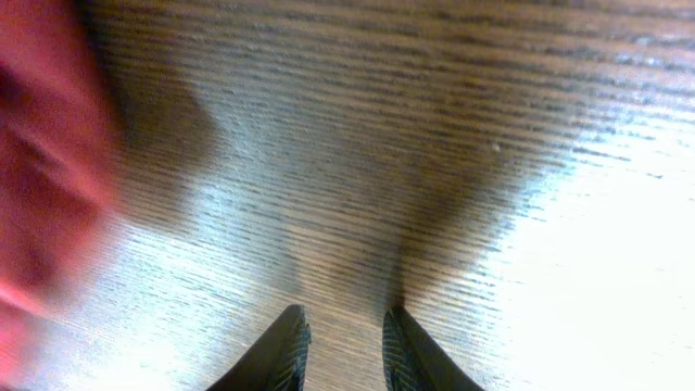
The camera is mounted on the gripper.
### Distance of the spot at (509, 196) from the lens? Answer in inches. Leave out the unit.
2.7

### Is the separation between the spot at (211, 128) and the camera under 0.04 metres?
Nope

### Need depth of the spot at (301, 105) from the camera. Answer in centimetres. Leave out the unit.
7.2

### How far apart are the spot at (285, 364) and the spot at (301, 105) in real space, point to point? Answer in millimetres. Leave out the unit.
50

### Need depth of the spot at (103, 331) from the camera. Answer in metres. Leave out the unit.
0.161

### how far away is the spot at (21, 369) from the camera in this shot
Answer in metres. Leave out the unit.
0.231

